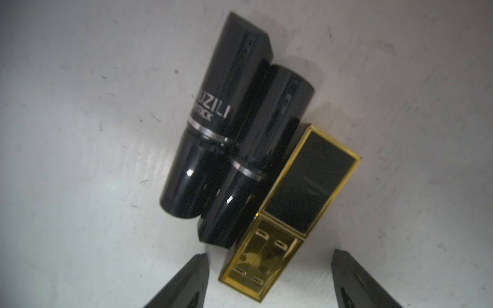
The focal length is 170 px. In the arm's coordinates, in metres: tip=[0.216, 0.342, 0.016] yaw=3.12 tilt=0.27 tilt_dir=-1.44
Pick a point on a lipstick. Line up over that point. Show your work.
Lipstick: pixel (242, 56)
Where the gripper would land: (266, 259)
Offset right in the picture ≈ -0.011 m
Offset up in the picture ≈ 0.092 m
Picture right, in the arm's axes = (cos(yaw), sin(yaw)) = (cos(3.12), sin(3.12)) = (-1.000, 0.022)
Picture up, in the arm's axes = (-sin(yaw), cos(yaw)) = (-0.022, -1.000)
Move = offset right * picture right + offset up * picture up = -0.011 * (-1.000, 0.022) + 0.092 * (-0.022, -1.000) = (0.009, -0.092) m
Goal = tip + move = (0.216, 0.342) + (0.009, -0.092) = (0.225, 0.250) m
Distance to move = sqrt(0.009^2 + (-0.092)^2) = 0.092 m
Lined up before moving (within 0.02 m)? 0.092 >= 0.02, so no
